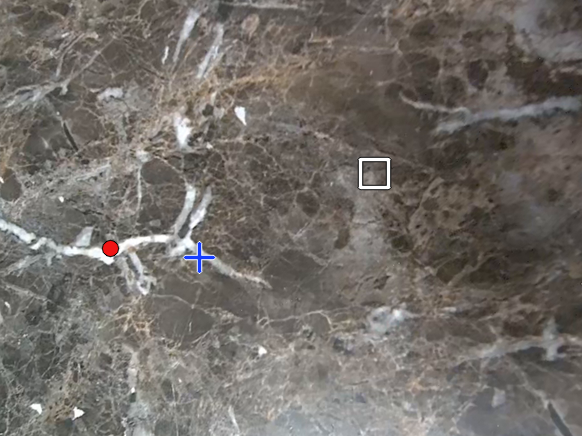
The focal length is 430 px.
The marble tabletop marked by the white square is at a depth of 17.0 cm.
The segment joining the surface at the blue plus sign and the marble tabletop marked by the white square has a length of 8.9 cm.
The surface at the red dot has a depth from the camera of 22.5 cm.
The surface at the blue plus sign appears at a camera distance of 20.3 cm.
